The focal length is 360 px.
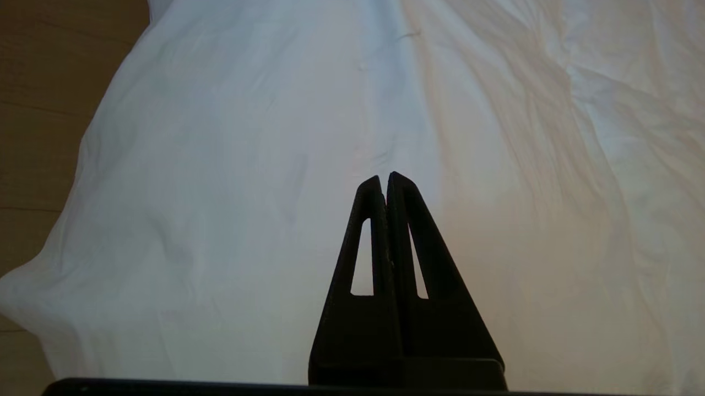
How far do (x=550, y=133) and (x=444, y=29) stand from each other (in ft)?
0.431

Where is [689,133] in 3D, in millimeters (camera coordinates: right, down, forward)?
(515, -108, 543)

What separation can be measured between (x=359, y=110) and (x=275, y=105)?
0.056 meters

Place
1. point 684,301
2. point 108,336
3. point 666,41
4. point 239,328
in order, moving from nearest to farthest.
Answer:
1. point 239,328
2. point 108,336
3. point 684,301
4. point 666,41

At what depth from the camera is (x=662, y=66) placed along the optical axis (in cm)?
60.5

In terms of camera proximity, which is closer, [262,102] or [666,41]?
[262,102]

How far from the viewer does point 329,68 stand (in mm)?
242

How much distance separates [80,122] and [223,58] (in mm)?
609

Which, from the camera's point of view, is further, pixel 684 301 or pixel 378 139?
pixel 684 301

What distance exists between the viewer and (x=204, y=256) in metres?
0.219

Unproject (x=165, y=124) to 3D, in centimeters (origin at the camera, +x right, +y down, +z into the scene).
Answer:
(-13.4, -5.7, 25.6)

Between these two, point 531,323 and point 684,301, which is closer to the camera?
point 531,323

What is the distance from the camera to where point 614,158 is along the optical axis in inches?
15.07

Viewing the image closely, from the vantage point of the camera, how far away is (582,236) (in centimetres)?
29.2

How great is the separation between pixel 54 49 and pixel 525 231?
889 millimetres

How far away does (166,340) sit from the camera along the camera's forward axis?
0.220 metres

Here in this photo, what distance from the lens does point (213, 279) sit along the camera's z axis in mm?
215

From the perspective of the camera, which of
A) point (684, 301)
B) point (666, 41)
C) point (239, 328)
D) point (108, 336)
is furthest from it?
point (666, 41)

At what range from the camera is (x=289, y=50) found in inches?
9.75

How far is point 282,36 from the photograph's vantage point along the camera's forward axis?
0.251m

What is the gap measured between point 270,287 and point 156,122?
0.156 m

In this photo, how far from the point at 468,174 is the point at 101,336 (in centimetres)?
27.1

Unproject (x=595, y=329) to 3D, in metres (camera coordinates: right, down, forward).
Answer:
(0.188, 0.098, 0.275)
